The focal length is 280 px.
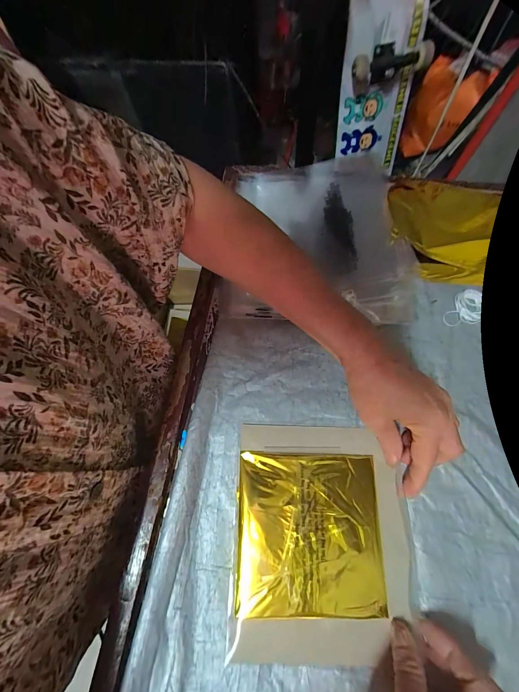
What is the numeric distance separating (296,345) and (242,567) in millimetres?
228

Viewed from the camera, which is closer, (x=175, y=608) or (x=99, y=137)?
(x=99, y=137)

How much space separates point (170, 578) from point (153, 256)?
0.293 metres

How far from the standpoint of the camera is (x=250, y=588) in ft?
0.836

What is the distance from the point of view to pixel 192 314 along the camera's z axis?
1.125 feet

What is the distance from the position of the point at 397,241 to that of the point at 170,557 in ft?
1.431

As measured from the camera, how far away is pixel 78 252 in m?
0.195

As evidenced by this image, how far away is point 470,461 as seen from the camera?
290mm

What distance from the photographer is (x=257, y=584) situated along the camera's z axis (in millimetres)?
255

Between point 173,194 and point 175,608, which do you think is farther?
point 175,608

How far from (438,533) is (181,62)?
1099 millimetres

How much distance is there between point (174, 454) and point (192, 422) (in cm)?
3.7

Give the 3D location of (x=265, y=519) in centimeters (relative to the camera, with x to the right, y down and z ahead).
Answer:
(0.5, 16.9, 27.5)

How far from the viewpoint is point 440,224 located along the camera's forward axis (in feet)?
1.263

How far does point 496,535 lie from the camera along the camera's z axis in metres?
0.268

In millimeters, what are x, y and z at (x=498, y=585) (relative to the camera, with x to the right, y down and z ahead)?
(216, 217, 255)

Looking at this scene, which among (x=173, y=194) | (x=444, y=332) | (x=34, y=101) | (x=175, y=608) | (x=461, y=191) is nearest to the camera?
(x=34, y=101)

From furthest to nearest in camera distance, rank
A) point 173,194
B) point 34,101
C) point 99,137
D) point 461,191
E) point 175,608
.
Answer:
1. point 461,191
2. point 175,608
3. point 173,194
4. point 99,137
5. point 34,101

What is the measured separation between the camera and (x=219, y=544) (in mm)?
272

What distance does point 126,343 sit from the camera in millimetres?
275

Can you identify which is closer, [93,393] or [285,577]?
[93,393]

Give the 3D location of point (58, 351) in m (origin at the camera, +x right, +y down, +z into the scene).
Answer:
(-0.135, 0.004, 0.190)

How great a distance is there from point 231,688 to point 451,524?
0.241 m
